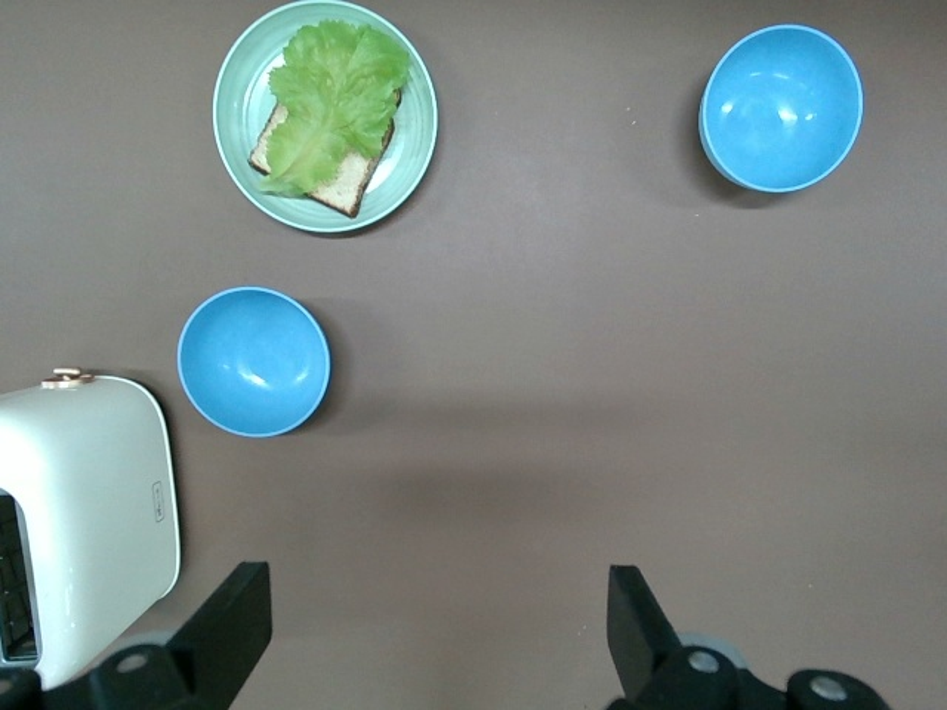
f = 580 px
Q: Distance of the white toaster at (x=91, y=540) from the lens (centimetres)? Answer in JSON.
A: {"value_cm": 44.4}
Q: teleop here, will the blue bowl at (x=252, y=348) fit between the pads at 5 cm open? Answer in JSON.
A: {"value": false}
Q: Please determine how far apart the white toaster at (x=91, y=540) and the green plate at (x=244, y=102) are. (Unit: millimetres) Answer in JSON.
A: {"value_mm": 391}
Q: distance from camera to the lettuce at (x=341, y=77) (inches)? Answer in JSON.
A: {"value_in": 19.6}
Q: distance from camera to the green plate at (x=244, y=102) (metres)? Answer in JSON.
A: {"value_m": 0.514}
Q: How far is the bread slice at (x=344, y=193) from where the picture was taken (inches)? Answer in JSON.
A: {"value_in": 20.3}
